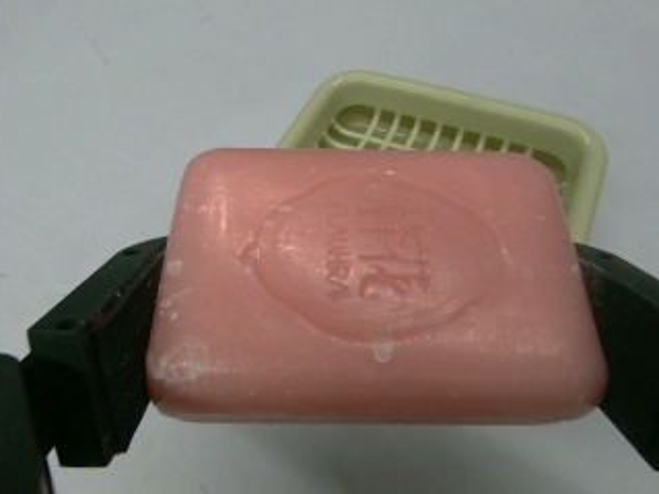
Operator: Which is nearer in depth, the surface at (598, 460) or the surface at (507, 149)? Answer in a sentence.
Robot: The surface at (598, 460) sits closer.
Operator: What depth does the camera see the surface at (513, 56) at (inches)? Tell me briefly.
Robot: Roughly 10 inches.
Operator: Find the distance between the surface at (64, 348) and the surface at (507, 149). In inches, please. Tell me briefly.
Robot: About 7 inches apart.
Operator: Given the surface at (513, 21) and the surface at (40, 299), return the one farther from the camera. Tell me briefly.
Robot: Looks like the surface at (513, 21).
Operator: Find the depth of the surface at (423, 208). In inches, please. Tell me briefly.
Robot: Roughly 3 inches.
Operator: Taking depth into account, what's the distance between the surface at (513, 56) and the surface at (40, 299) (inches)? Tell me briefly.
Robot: Roughly 11 inches in a straight line.
